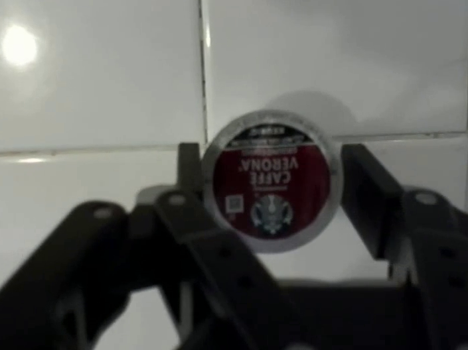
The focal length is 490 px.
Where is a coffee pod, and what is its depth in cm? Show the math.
Position in the image: (271, 179)
Edge pixels: (218, 133), (328, 222)
Size in pixels = sqrt((328 - 218)^2 + (222 - 133)^2) = 141 px
Real size ≈ 5.0 cm
Distance from the camera = focal length * real size / size in pixels = 490 * 5.0 / 141 = 17.4 cm
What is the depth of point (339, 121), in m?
0.213
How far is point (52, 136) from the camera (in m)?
0.220
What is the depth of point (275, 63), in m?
0.210
